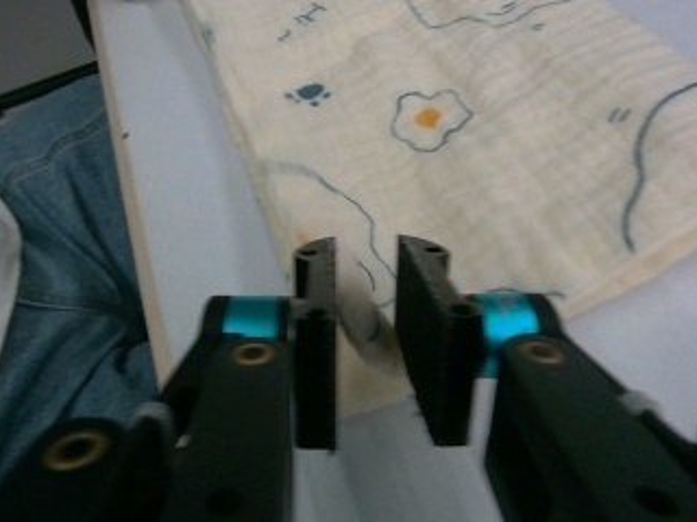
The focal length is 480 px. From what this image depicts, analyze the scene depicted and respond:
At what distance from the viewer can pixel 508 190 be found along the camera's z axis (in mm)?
149

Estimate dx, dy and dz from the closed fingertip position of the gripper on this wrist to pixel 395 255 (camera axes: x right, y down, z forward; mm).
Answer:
(12, -8, 29)

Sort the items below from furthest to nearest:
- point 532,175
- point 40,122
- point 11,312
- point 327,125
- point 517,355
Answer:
point 40,122 → point 11,312 → point 327,125 → point 532,175 → point 517,355

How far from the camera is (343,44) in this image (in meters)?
0.200

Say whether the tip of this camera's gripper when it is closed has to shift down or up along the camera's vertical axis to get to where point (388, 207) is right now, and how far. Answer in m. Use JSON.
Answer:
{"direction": "up", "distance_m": 0.023}

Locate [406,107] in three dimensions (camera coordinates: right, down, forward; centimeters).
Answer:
(2.1, -5.6, 17.5)

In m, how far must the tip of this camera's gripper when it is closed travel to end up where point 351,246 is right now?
0.035

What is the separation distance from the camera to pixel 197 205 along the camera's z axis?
0.544 ft

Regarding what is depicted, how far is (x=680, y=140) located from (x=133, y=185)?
0.606 feet

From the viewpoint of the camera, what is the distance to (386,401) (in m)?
0.118

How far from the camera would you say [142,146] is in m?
0.187

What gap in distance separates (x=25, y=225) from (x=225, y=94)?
18.5 centimetres

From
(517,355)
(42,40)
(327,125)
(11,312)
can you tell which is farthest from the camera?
(42,40)

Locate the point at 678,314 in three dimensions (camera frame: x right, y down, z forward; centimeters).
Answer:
(8.2, 1.3, 12.3)

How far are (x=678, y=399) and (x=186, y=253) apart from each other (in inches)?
5.54

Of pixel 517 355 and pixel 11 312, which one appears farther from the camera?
pixel 11 312

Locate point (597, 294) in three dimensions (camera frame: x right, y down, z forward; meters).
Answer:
(0.065, 0.009, 0.128)

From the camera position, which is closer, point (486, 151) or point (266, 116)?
point (486, 151)

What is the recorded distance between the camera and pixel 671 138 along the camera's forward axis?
0.150m

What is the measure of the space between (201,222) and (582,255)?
0.119 metres

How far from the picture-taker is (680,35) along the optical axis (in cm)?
17.4

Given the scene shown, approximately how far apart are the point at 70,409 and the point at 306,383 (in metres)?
0.214

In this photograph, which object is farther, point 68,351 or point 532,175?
point 68,351

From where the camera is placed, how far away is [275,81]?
19.4 centimetres

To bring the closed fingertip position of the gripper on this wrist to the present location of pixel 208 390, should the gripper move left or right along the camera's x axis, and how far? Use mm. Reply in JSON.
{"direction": "left", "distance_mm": 19}

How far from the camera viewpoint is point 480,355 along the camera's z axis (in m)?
0.076

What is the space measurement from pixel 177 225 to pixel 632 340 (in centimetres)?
14.0
